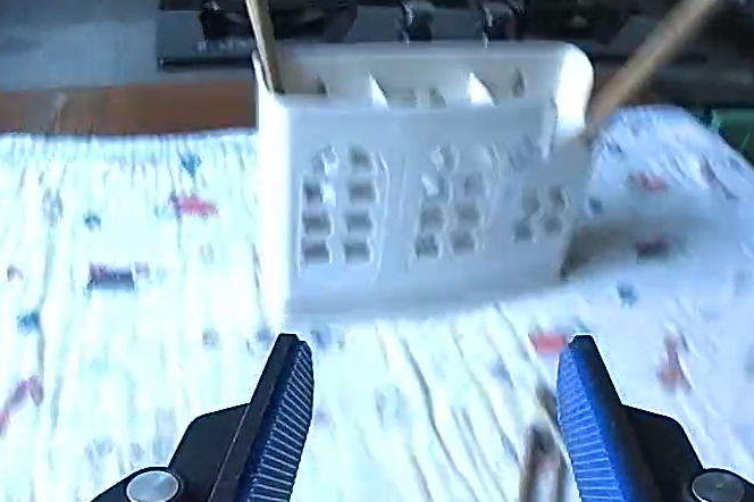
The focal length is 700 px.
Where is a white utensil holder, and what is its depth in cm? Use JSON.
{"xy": [418, 174], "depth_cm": 35.9}
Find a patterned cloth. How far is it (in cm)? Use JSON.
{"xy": [27, 317], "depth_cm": 35.6}
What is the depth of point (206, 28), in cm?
78.1
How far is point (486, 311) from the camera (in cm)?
42.6
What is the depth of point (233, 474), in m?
0.08
